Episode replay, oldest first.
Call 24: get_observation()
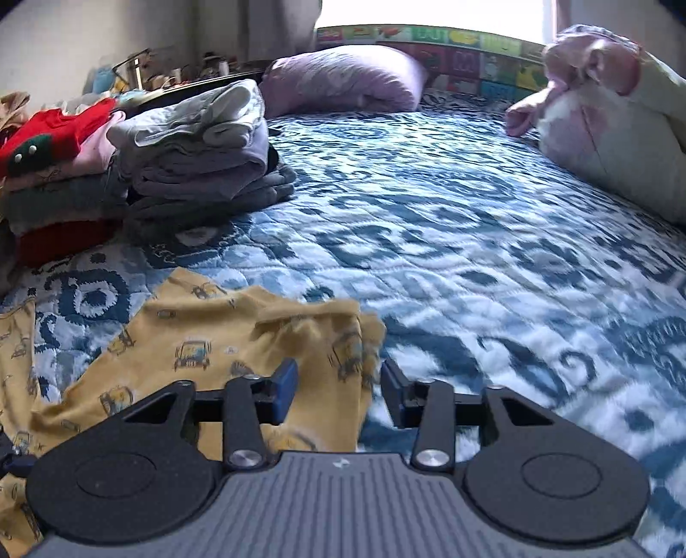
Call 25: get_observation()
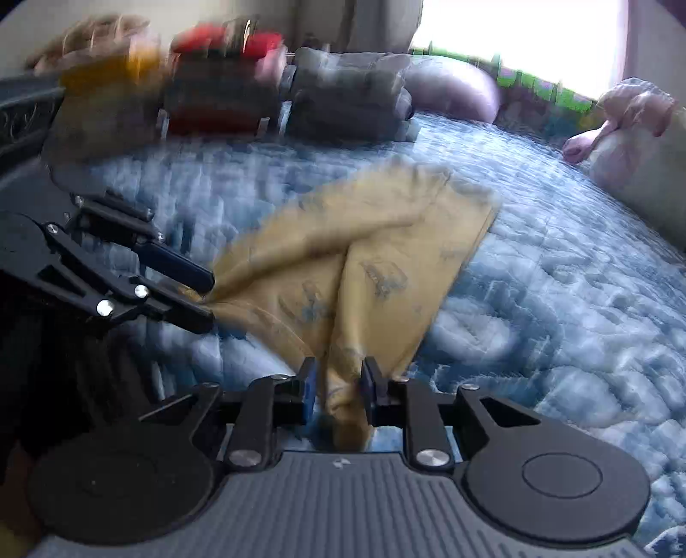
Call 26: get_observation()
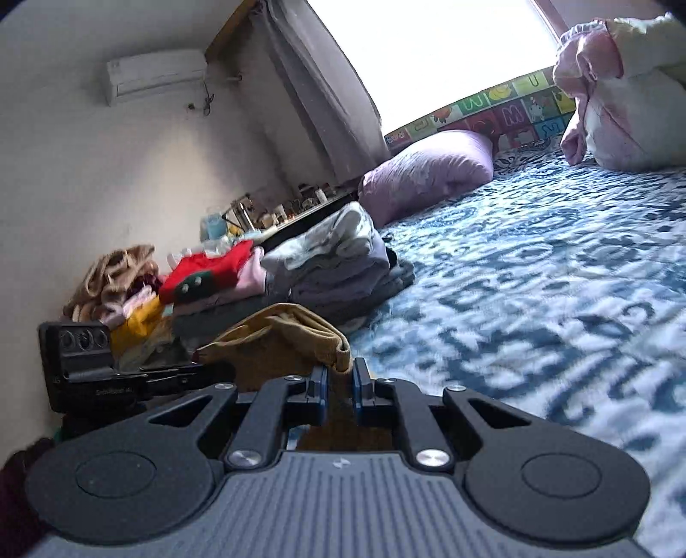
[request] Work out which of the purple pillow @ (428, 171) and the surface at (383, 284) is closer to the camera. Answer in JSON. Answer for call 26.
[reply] {"answer": "surface at (383, 284)"}
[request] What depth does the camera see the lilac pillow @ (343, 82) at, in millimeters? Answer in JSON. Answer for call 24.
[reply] {"answer_mm": 942}
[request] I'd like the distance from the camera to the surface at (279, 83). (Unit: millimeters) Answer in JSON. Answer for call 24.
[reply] {"answer_mm": 1037}
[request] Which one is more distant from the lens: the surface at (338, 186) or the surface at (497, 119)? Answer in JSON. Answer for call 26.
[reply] {"answer": "surface at (338, 186)"}
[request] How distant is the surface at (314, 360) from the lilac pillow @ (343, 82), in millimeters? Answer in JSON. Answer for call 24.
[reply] {"answer_mm": 1067}
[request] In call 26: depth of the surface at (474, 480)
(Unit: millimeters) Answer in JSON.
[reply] {"answer_mm": 47}
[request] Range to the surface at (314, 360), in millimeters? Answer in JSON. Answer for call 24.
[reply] {"answer_mm": 200}
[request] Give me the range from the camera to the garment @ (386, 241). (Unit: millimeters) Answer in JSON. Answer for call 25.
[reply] {"answer_mm": 247}
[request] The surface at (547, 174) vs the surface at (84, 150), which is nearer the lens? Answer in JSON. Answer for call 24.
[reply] {"answer": "surface at (84, 150)"}
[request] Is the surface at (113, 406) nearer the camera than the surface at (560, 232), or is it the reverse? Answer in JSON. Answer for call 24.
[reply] {"answer": "surface at (113, 406)"}
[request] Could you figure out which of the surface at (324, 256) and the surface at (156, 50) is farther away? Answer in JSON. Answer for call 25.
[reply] {"answer": "surface at (156, 50)"}
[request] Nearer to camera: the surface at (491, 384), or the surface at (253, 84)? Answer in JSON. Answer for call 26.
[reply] {"answer": "surface at (491, 384)"}
